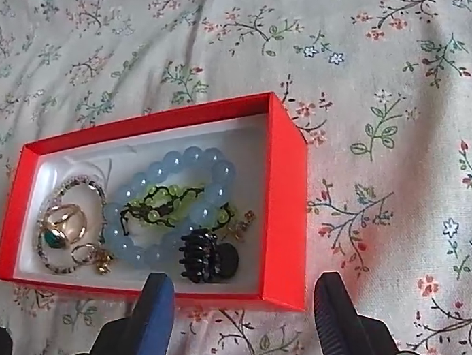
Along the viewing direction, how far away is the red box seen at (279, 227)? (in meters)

roughly 0.178 m

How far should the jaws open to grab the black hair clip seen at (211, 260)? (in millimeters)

roughly 25 mm

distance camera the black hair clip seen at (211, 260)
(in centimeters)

roughly 18.0 cm

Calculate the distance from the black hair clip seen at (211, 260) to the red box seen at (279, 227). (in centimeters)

roughly 3.3 cm

